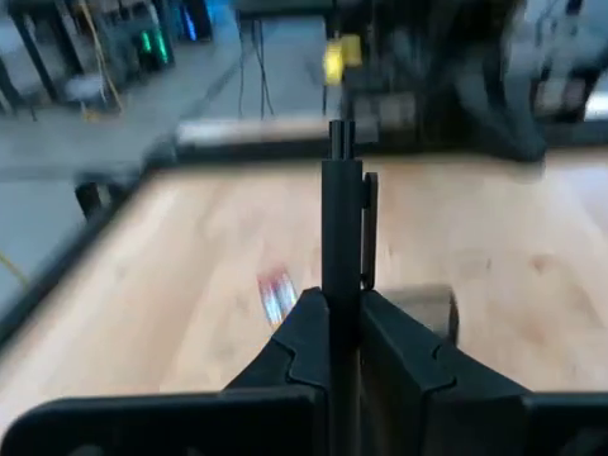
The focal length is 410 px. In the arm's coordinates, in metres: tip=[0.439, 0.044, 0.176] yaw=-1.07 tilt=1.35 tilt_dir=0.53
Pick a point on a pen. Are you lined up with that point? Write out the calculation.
Pen: pixel (340, 242)
Spot straight below the gripper: (342, 303)
Error right in the picture ≈ 0.000 m
Error up in the picture ≈ 0.001 m
Picture right, in the arm's axes = (cos(yaw), sin(yaw)) = (cos(-1.07), sin(-1.07)) = (0.480, -0.877)
Picture up, in the arm's axes = (-sin(yaw), cos(yaw)) = (0.877, 0.480)
Move = error right * picture right + error up * picture up = 0.000 * (0.480, -0.877) + 0.001 * (0.877, 0.480) = (0.001, 0.000) m
Goal = tip + move = (0.439, 0.044) + (0.001, 0.000) = (0.440, 0.044) m
Distance to move = sqrt(0.001^2 + 0.000^2) = 0.001 m
Lined up (within 0.02 m)? 0.001 < 0.02, so yes
